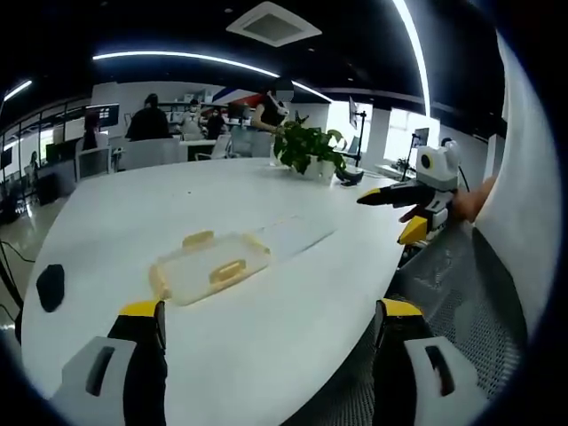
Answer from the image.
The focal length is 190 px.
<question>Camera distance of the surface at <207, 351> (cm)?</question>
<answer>about 14.9cm</answer>
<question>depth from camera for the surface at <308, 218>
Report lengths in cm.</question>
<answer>about 49.3cm</answer>
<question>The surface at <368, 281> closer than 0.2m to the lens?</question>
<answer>no</answer>
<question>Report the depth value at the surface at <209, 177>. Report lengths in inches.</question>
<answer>about 29.9in</answer>
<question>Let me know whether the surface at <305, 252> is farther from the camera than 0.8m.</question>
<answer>no</answer>
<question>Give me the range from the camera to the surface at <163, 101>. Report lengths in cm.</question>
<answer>about 355.1cm</answer>
